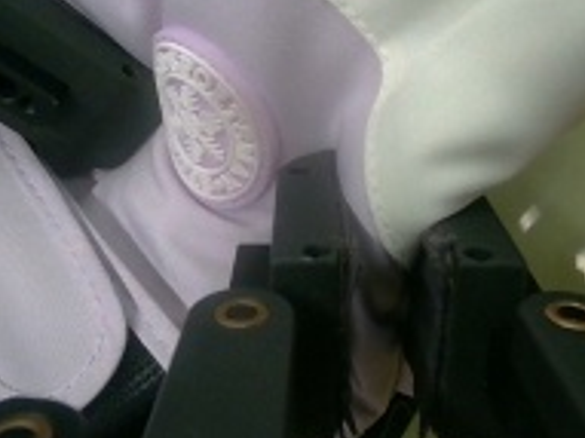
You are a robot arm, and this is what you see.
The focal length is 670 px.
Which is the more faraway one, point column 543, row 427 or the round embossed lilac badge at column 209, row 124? the round embossed lilac badge at column 209, row 124
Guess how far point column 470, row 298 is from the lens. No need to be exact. roughly 8 centimetres
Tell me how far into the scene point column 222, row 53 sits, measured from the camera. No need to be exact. roughly 9 centimetres
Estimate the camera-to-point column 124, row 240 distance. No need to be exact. roughly 10 centimetres
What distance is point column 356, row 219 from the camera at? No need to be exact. roughly 9 centimetres
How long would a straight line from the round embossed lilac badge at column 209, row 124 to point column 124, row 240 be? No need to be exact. roughly 2 centimetres
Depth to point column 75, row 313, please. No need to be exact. roughly 9 centimetres
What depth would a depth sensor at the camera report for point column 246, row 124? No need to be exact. roughly 9 centimetres
